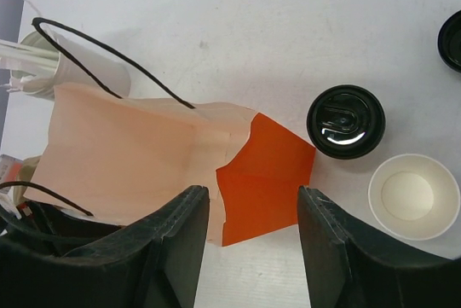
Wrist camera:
- Is the lidless tan cup near (414, 196) further left than the gripper is? (Y/N)
- N
- need to line the fingers up with the takeout coffee near (346, 121), which way, left or right?
- right
- Forward gap along the approach axis between gripper tips and the lidless tan cup near (414, 196)?
- ~12.6 centimetres
- Does the TCP fall short of the takeout coffee near (346, 121) after 7.1 centimetres along its heading? (Y/N)
- Y
